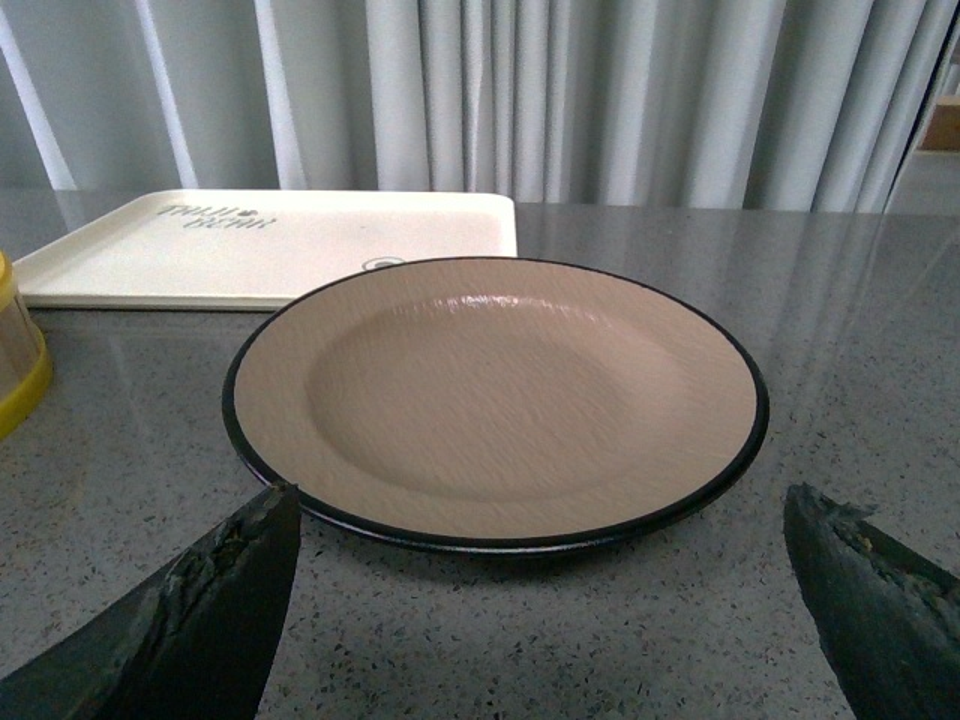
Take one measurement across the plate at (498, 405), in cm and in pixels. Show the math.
Real size ≈ 20.6 cm
Edge pixels: (224, 405), (767, 405)
Apparent size = 767 - 224 = 543 px
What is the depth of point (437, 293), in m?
0.335
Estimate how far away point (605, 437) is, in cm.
26.2
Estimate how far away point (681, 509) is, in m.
0.185
